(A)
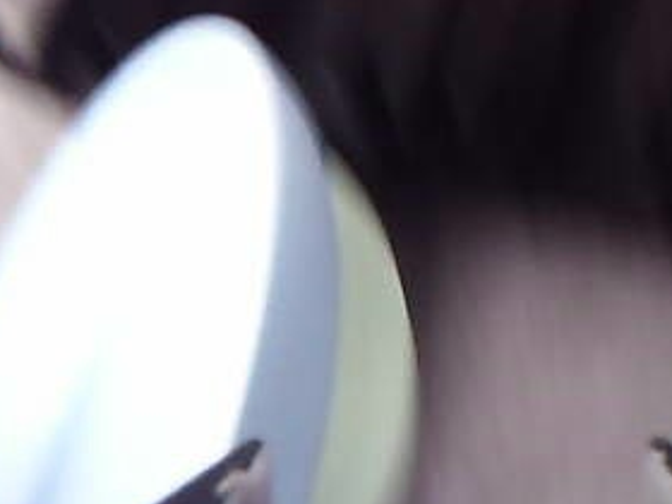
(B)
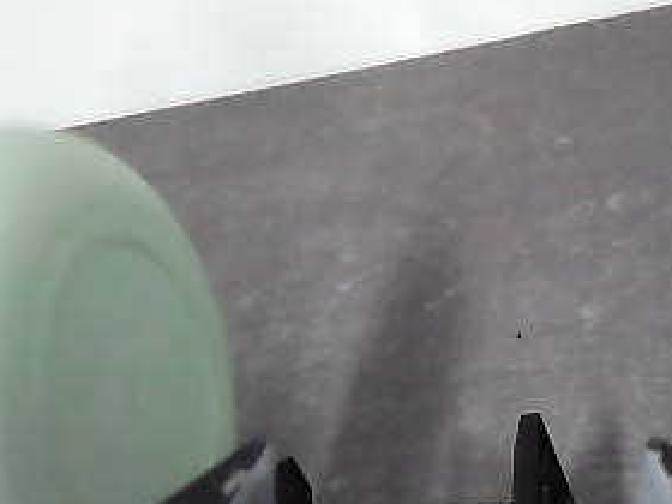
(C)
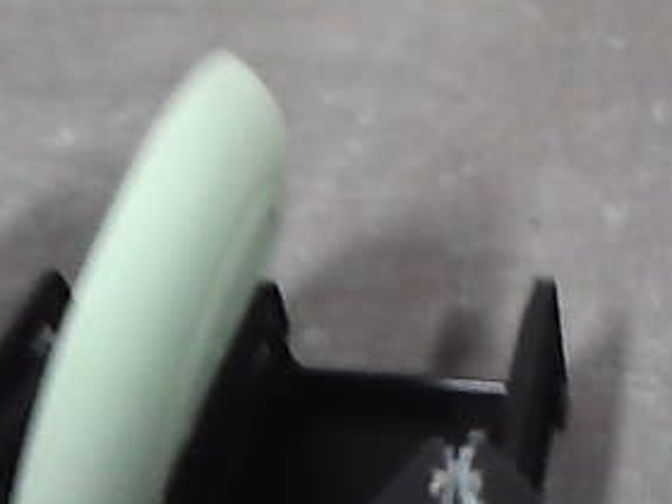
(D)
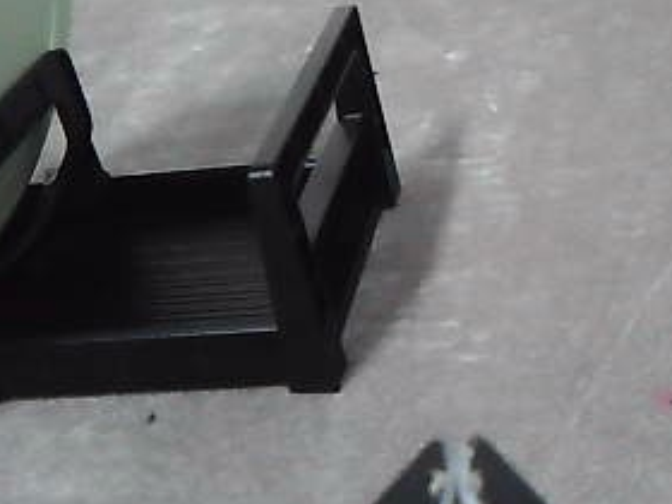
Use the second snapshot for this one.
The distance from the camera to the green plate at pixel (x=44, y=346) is 33.2 cm.
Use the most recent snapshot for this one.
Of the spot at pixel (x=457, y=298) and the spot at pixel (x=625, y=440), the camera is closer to the spot at pixel (x=625, y=440).
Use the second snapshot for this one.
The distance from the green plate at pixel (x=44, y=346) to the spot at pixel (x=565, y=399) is 28.9 cm.
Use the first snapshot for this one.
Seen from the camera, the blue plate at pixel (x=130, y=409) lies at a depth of 28.9 cm.
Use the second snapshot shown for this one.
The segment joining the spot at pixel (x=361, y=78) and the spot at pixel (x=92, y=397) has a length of 50.5 cm.
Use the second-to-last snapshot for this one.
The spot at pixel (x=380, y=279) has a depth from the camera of 52.7 cm.
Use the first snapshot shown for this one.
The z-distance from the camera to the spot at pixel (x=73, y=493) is 29.5 cm.
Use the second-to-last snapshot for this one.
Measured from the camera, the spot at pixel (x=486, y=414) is 44.0 cm away.
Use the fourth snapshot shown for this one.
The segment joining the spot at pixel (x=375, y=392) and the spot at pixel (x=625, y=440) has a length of 7.9 cm.
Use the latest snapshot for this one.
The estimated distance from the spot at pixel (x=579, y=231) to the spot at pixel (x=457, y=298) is 5.3 cm.
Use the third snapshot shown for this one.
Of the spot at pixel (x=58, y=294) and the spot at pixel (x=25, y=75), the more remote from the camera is the spot at pixel (x=25, y=75).
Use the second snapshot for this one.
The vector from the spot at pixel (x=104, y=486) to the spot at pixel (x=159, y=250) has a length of 9.2 cm.
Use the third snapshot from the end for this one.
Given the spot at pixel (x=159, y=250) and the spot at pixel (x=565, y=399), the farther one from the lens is the spot at pixel (x=565, y=399).
